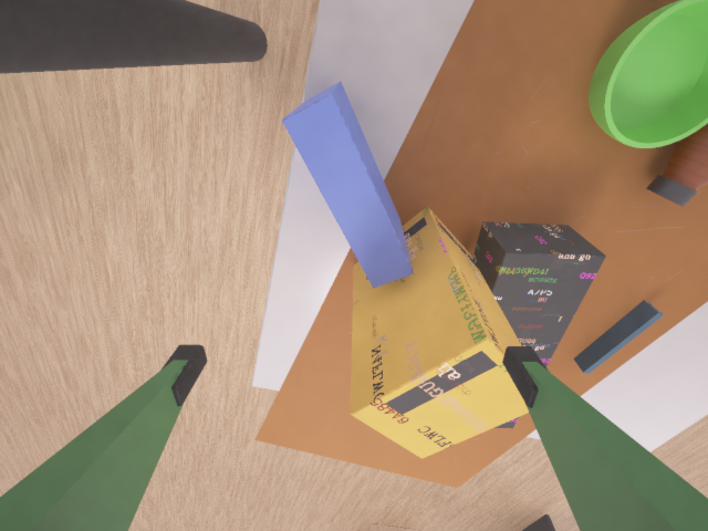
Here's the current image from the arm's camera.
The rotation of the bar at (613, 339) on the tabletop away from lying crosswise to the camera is 66°.
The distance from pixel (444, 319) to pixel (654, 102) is 251 millimetres.
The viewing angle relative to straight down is 33°.
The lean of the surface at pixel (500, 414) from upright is 90°.
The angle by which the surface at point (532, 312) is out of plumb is 90°.
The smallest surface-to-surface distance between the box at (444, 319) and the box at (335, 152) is 7 millimetres.
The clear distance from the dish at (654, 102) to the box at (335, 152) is 167 millimetres.
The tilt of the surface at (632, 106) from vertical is 90°.
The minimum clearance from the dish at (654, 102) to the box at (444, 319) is 139 millimetres.
